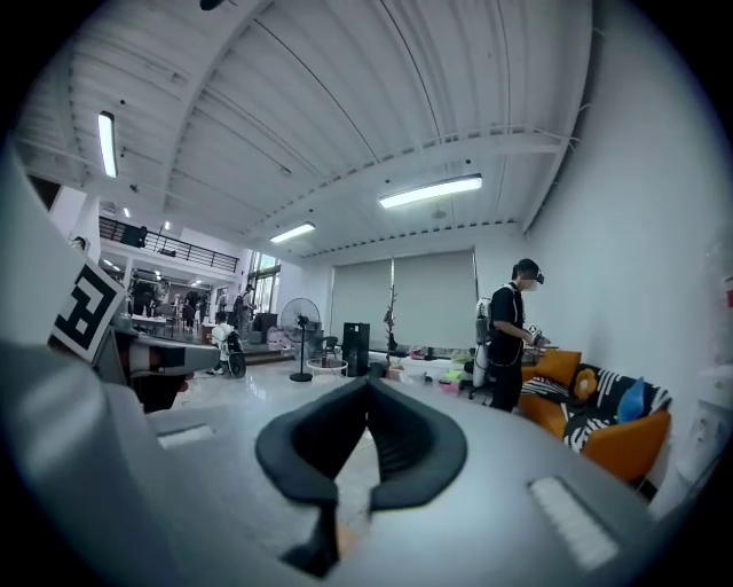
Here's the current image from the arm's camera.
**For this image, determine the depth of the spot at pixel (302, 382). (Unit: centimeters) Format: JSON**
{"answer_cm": 265.4}

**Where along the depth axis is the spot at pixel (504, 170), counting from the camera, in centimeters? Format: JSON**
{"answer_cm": 158.5}

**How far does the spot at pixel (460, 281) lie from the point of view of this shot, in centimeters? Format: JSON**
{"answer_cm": 324.6}

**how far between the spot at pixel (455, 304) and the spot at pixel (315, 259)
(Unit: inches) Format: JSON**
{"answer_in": 157.1}

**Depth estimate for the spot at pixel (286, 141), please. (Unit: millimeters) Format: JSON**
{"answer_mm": 1438}

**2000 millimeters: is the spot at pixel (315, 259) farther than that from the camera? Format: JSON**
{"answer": true}

